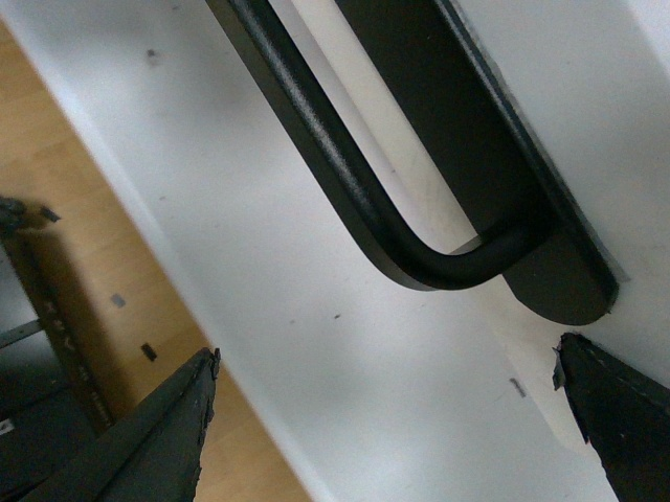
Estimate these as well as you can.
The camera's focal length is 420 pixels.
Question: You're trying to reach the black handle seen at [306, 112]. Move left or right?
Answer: left

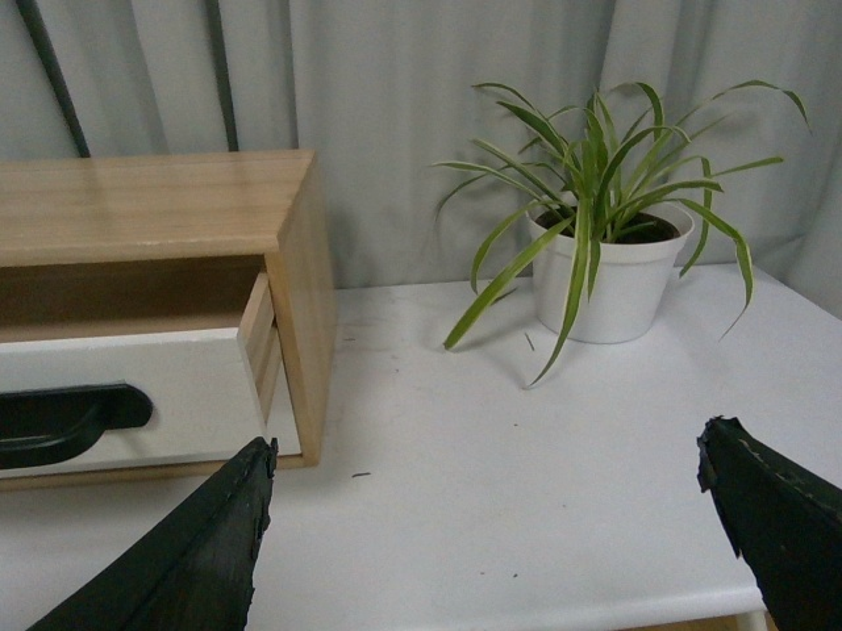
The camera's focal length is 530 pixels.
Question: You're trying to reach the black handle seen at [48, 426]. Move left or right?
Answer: left

